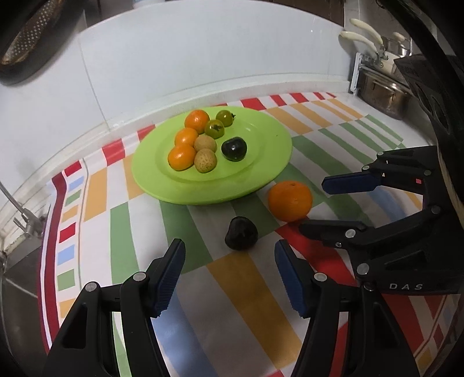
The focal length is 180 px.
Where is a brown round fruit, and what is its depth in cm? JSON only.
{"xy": [205, 161], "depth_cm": 19.6}
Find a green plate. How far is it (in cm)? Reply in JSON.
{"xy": [268, 140], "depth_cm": 23.0}
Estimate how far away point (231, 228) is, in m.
0.142
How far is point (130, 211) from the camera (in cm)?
18.5
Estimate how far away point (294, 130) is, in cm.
26.8
